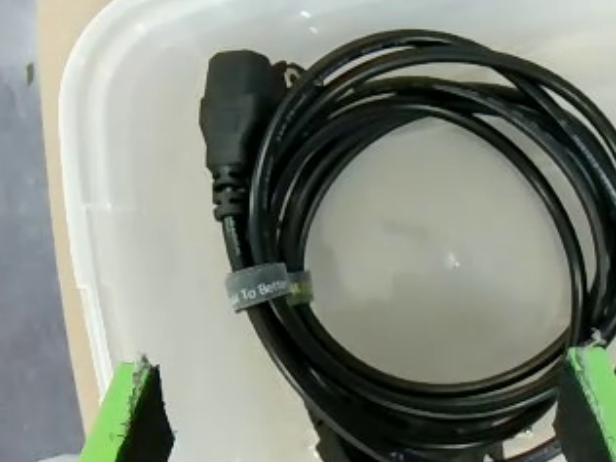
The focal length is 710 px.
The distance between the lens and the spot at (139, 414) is 0.127m.
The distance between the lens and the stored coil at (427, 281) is 0.292m.
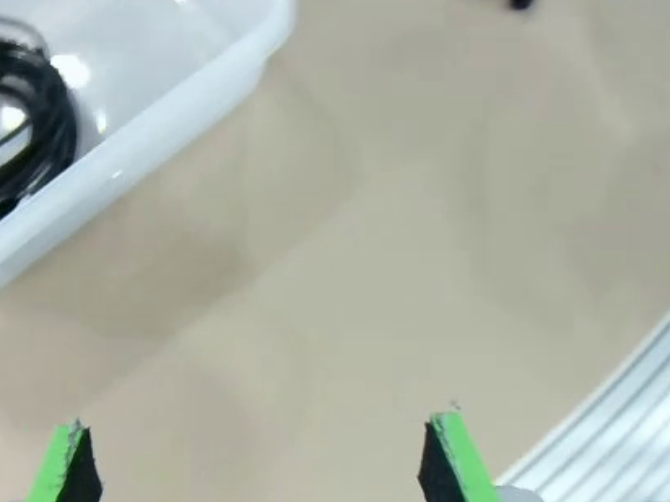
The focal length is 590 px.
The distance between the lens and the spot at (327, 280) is 0.425m.
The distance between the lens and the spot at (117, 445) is 0.383m.
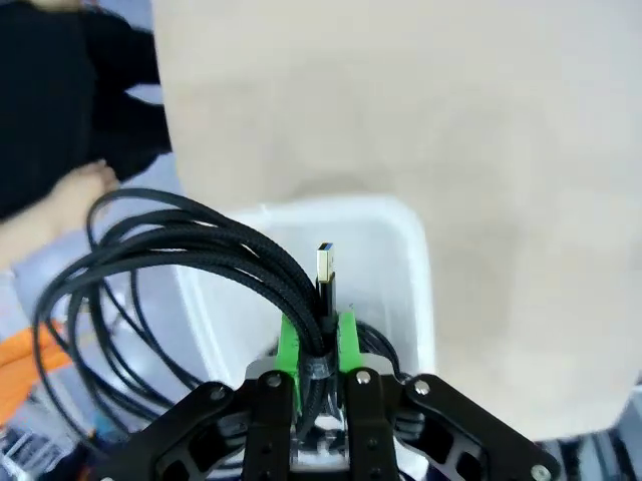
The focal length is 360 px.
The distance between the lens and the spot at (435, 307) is 0.380m.
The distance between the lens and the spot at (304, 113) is 0.335m.
